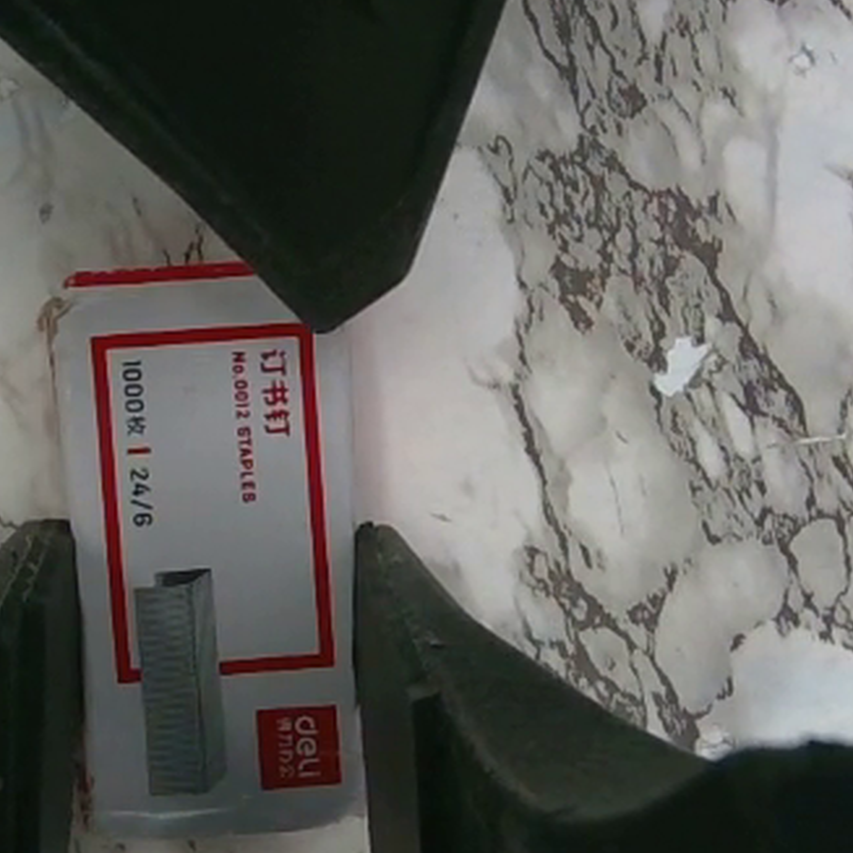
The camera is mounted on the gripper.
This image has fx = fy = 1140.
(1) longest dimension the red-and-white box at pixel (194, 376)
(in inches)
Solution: 2.7
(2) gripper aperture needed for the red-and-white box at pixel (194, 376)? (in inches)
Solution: 1.3
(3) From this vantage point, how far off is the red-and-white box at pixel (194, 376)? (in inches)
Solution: 5.5
